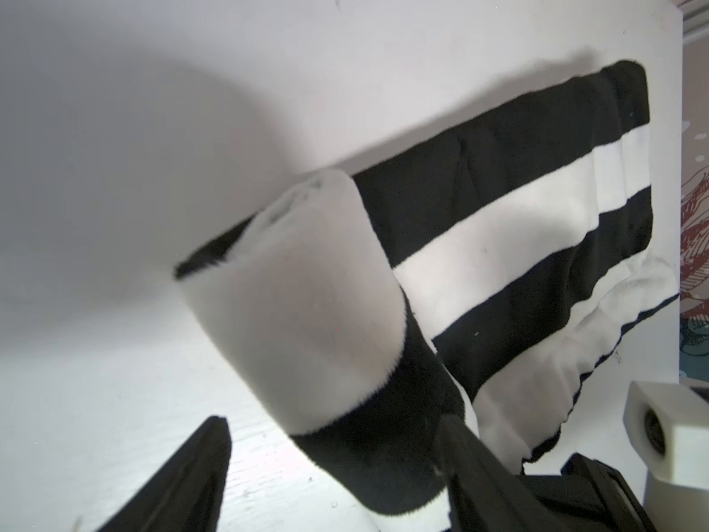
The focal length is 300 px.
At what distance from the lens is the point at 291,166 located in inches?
6.44

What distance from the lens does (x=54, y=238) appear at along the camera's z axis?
0.114 m

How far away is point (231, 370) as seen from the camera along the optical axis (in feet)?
0.491

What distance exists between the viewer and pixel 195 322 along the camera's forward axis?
141 millimetres

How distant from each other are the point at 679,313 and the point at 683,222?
0.135m

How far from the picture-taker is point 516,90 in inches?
10.35

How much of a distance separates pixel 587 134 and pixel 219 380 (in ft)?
1.004

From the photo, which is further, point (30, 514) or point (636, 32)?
point (636, 32)

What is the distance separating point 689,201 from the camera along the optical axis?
49.0 cm

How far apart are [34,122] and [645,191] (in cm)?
45.3

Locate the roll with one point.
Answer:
(307, 299)

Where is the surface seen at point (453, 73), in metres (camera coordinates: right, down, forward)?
(0.074, -0.135, 0.225)

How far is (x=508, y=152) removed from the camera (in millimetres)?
224

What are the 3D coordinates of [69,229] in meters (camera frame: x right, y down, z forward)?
(-0.119, -0.014, 0.117)

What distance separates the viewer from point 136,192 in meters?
0.128

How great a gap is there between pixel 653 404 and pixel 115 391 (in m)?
0.235

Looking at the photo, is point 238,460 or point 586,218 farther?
point 586,218

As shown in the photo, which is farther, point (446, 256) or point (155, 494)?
point (446, 256)
